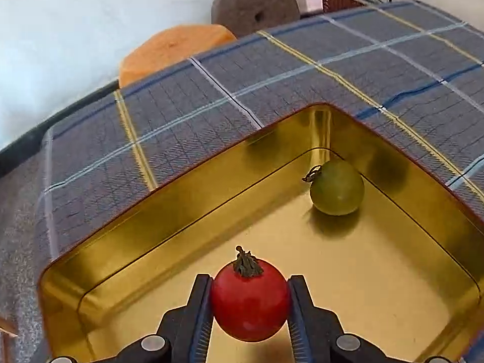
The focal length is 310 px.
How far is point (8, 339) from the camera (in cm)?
84.1
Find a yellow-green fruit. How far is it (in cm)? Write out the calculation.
Position in the image: (336, 189)
Edges: (329, 161), (343, 215)
Size in pixels = √((343 − 329)² + (215 − 161)²) = 56 px
Actual size ≈ 3.6 cm
Depth = focal length × actual size / size in pixels = 310 × 3.6 / 56 = 19.9 cm
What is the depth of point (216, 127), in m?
0.284
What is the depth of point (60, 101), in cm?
134.9
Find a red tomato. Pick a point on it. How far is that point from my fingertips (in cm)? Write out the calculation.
Where the fingertips would meet: pixel (252, 293), depth ≈ 12.9 cm
Red tomato: pixel (250, 295), depth ≈ 10.1 cm
Forward = object depth − fingertip depth = 10.1 − 12.9 = -2.8 cm
Right of the fingertips ≈ -0.1 cm
Down from the fingertips ≈ -0.7 cm
Total distance = √(forward² + right² + down²) = √((-2.8)² + (-0.1)² + (-0.7)²) = 2.9 cm
